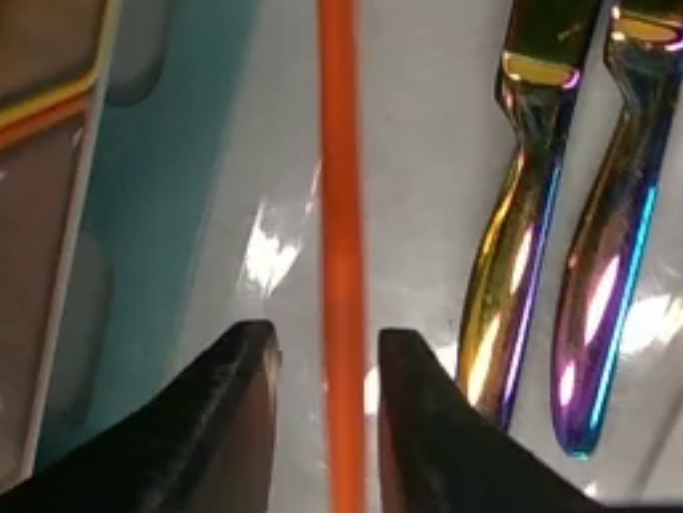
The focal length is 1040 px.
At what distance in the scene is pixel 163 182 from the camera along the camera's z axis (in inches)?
11.11

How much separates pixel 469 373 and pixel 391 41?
0.287ft

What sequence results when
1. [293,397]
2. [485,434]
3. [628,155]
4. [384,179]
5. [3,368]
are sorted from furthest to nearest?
[293,397], [384,179], [628,155], [3,368], [485,434]

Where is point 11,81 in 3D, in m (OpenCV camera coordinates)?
(-0.049, -0.026, 0.156)

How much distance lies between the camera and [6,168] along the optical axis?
0.544 feet

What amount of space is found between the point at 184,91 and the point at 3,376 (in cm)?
10.3

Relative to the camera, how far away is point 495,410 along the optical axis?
0.271 metres

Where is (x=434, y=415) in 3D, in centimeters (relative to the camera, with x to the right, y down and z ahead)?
(1.0, 1.6, 10.6)

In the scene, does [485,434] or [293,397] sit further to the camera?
[293,397]

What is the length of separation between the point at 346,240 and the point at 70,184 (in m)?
0.094

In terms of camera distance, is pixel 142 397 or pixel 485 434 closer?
pixel 485 434

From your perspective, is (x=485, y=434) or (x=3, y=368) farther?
(x=3, y=368)

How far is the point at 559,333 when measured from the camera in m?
0.262

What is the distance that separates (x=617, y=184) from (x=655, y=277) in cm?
2.7

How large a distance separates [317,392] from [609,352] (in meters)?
0.083

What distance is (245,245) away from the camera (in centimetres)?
28.3

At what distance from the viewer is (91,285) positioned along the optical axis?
30.0 centimetres

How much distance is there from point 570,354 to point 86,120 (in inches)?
5.41

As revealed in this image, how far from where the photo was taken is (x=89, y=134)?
0.619 ft

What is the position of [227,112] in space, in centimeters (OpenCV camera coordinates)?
(-3.0, -3.7, 27.0)

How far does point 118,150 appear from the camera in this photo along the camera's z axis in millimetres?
281

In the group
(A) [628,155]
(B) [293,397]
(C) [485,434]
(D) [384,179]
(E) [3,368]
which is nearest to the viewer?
(C) [485,434]

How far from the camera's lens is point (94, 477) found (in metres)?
0.090
